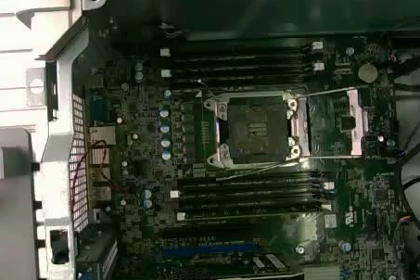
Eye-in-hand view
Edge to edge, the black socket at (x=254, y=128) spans 5.6 centimeters.
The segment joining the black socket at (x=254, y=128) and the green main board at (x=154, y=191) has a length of 11.6 centimeters.
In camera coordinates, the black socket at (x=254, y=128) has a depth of 36.3 centimeters.
